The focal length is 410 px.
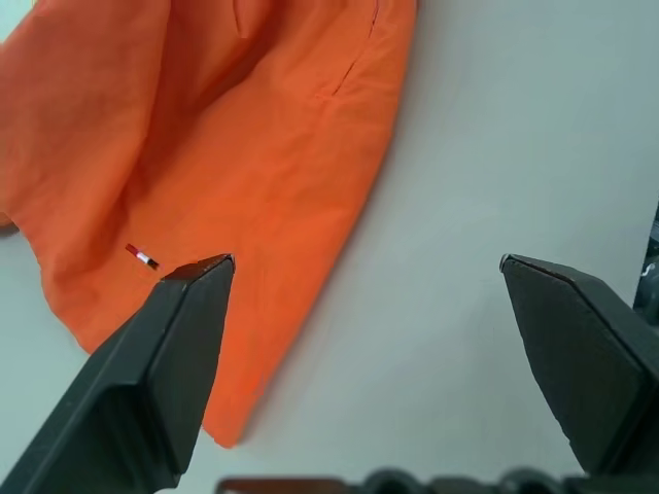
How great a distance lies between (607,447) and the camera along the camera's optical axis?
64 millimetres

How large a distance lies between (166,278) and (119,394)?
0.086 ft

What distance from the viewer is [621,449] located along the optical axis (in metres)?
0.063

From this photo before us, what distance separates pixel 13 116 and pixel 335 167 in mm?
174

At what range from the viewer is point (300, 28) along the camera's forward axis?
0.198 metres

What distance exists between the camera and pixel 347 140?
0.159 m

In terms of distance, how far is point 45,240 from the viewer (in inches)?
8.43

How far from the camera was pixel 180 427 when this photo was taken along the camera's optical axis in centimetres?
6.8

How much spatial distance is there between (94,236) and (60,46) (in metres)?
0.093

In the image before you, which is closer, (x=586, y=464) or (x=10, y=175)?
(x=586, y=464)

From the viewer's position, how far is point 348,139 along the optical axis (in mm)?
158

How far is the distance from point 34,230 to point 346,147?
18.1 cm

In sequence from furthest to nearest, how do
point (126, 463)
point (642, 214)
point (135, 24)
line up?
1. point (135, 24)
2. point (642, 214)
3. point (126, 463)

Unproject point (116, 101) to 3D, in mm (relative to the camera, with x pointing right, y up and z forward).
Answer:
(-111, 77, 209)

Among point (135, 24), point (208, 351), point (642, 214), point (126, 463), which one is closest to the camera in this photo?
point (126, 463)

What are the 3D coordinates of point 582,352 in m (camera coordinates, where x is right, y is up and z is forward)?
(0.045, -0.018, 0.071)

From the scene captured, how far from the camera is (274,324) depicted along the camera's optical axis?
149mm

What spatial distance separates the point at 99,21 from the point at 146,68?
0.028m

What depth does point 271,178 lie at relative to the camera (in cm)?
17.2

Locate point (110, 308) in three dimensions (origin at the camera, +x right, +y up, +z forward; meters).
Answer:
(-0.108, -0.029, 0.198)

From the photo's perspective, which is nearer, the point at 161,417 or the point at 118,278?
the point at 161,417

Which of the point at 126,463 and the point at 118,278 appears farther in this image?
the point at 118,278

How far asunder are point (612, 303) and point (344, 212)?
0.321 ft
